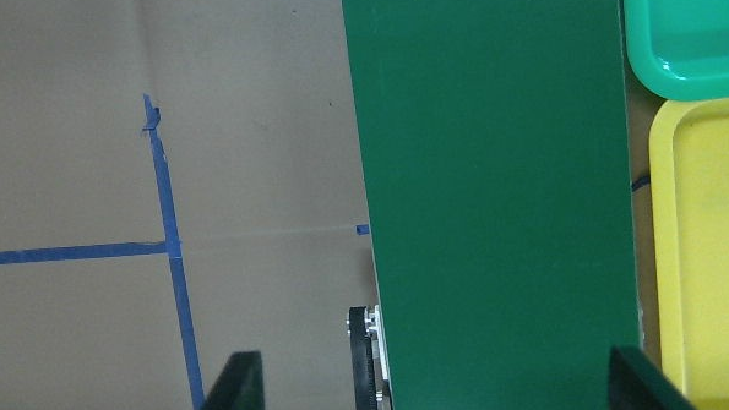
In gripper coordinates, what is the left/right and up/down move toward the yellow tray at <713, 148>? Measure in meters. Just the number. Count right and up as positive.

+0.20, +0.04

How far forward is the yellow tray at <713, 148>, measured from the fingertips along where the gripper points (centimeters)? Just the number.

22

